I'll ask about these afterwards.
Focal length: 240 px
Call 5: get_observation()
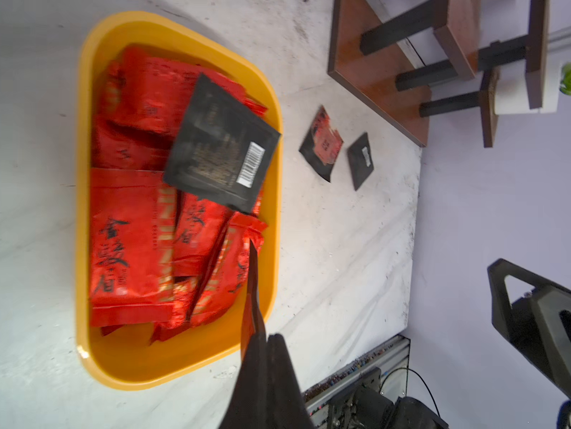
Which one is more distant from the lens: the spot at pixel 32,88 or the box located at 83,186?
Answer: Farther: the spot at pixel 32,88
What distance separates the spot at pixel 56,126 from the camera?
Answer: Close to 16.9 cm.
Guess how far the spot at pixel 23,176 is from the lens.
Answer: Estimated at 15.8 cm.
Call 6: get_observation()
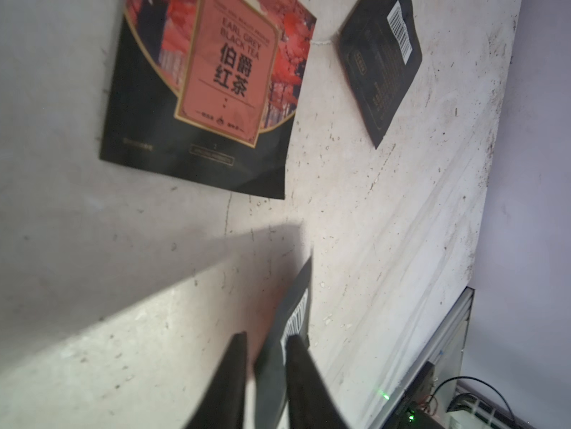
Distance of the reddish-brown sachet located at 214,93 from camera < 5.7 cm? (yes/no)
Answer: No.
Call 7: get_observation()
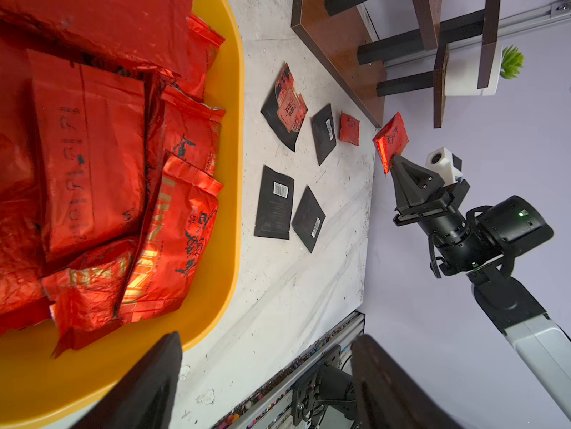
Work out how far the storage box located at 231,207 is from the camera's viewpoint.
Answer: About 19.5 cm from the camera.
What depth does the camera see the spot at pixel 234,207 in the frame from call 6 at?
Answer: 11.9 cm.
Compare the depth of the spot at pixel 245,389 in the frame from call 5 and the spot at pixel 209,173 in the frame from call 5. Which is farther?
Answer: The more distant is the spot at pixel 209,173 in the frame from call 5.
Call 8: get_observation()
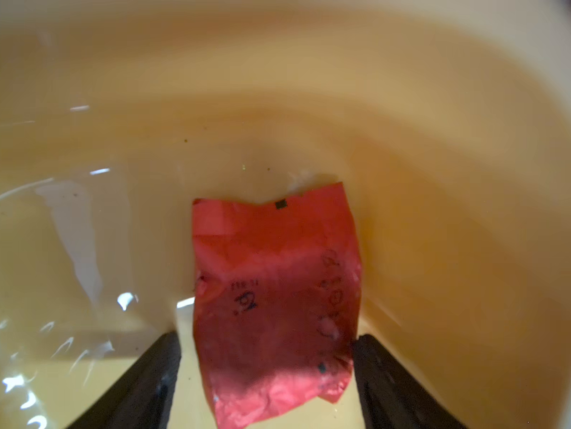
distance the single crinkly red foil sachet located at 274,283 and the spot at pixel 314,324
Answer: Best guess: 2.2 cm.
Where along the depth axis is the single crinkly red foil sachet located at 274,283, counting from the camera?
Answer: The camera is 7.7 cm from the single crinkly red foil sachet located at 274,283.
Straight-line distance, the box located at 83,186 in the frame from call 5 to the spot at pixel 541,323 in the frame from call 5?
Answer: I get 32.2 cm.
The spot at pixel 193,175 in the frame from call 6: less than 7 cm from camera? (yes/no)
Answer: No.
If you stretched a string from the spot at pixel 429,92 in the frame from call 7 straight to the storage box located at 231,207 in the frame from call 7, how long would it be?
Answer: My estimate is 73.4 cm.
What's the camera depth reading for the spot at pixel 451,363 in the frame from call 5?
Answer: About 68.2 cm.
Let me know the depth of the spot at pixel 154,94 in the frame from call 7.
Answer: Roughly 14.9 cm.
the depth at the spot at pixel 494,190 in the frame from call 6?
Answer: Its depth is about 46.2 cm.
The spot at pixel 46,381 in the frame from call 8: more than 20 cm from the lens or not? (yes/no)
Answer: No.
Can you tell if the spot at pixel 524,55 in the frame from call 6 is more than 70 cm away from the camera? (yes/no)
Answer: No.
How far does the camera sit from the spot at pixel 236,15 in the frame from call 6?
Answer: It's roughly 9.5 cm from the lens.
